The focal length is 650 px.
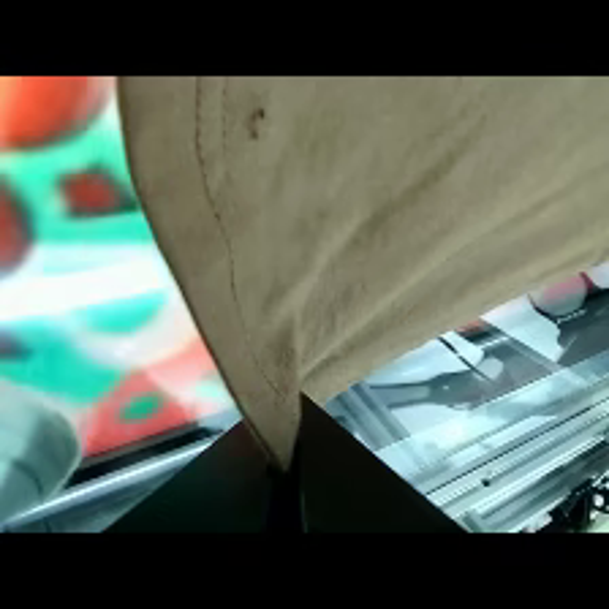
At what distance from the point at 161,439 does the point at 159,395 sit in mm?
24

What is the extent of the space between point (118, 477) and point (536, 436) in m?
0.325

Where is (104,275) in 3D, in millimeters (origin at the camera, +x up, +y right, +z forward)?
(10, -46, 167)

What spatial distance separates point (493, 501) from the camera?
0.427 m

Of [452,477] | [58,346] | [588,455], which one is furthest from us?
[588,455]

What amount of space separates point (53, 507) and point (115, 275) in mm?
96

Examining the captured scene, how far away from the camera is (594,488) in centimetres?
65.3

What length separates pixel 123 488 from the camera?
229 millimetres

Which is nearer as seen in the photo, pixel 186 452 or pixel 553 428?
pixel 186 452

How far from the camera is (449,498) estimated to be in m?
0.403

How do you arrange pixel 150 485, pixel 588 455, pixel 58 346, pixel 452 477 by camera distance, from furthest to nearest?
pixel 588 455 → pixel 452 477 → pixel 150 485 → pixel 58 346

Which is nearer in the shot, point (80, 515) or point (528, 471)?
point (80, 515)

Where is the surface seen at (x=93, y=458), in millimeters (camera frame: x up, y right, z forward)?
(-47, -63, 215)

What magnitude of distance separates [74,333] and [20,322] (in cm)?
1.6

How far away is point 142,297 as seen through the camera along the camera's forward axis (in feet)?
0.587

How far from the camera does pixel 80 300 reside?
16.8 centimetres

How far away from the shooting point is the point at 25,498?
0.683ft

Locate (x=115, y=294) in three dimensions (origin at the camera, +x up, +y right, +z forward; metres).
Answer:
(0.005, -0.045, 0.173)

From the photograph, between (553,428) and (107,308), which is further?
(553,428)

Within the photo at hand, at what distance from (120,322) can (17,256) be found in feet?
0.126

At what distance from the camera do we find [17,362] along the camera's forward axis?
6.72 inches

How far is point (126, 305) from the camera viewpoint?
17.8 cm

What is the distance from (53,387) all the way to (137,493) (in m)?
0.073
